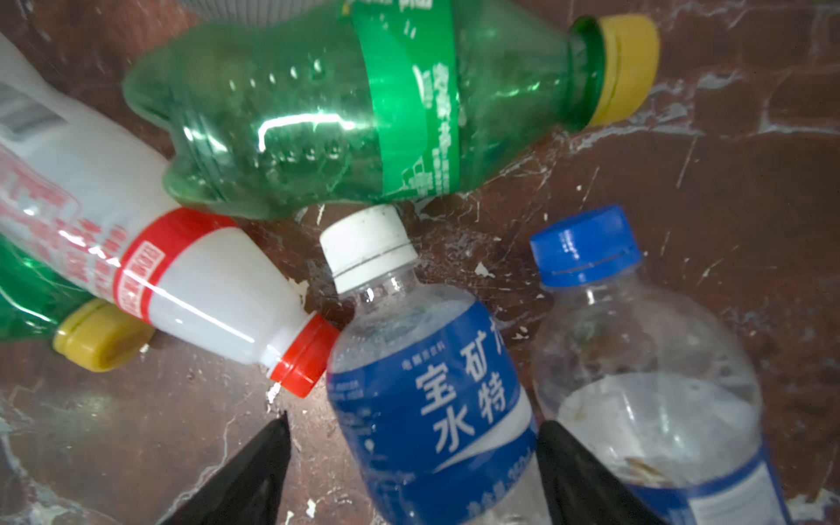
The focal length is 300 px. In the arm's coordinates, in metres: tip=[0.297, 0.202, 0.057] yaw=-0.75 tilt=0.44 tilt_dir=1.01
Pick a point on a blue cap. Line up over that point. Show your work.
Blue cap: pixel (587, 246)
Where the gripper would land: (406, 433)
Offset right in the picture ≈ 0.056 m
Offset up in the picture ≈ 0.055 m
Picture right, in the arm's axes = (cos(yaw), sin(yaw)) = (cos(-0.75), sin(-0.75)) = (0.732, -0.682)
Picture up, in the arm's axes = (-sin(yaw), cos(yaw)) = (0.682, 0.732)
Move = offset right · picture right + offset up · picture up = 0.056 · (0.732, -0.682) + 0.055 · (0.682, 0.732) = (0.079, 0.002) m
Goal = tip + move = (0.297, 0.202) + (0.079, 0.002) = (0.376, 0.204) m
Distance to move = √(0.079² + 0.002²) = 0.079 m
Already lined up (within 0.02 m)? 0.079 ≥ 0.02, so no
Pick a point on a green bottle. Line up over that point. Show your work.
Green bottle: pixel (377, 101)
Where the gripper would land: (406, 433)
Offset right in the picture ≈ -0.006 m
Offset up in the picture ≈ 0.093 m
Picture right, in the arm's axes = (cos(yaw), sin(yaw)) = (cos(-0.75), sin(-0.75)) = (0.732, -0.682)
Picture up, in the arm's axes = (-sin(yaw), cos(yaw)) = (0.682, 0.732)
Move = offset right · picture right + offset up · picture up = -0.006 · (0.732, -0.682) + 0.093 · (0.682, 0.732) = (0.059, 0.072) m
Goal = tip + move = (0.297, 0.202) + (0.059, 0.072) = (0.356, 0.274) m
Distance to move = √(0.059² + 0.072²) = 0.093 m
Already lined up (within 0.02 m)? 0.093 ≥ 0.02, so no
